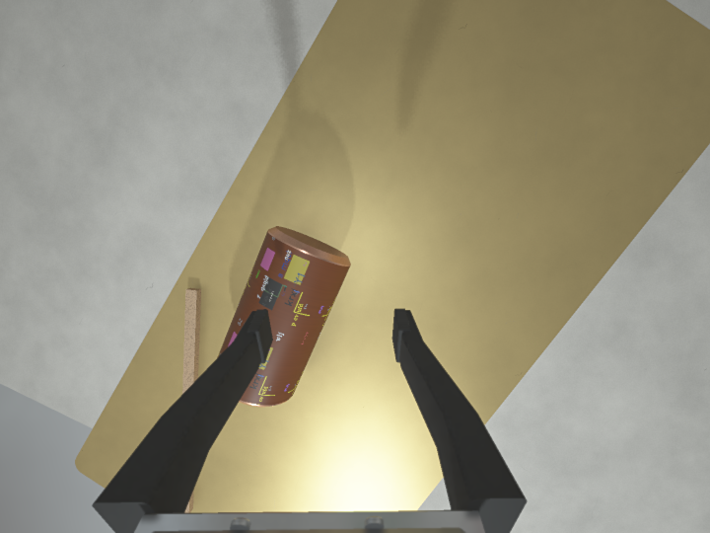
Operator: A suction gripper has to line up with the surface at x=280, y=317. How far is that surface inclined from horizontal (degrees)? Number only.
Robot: 10
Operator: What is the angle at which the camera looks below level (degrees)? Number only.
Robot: 83
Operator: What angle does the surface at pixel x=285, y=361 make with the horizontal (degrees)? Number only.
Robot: 37
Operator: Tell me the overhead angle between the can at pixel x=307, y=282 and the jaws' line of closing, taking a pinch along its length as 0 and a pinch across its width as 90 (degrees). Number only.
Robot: 66
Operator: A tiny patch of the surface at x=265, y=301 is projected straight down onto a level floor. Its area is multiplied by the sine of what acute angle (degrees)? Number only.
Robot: 76
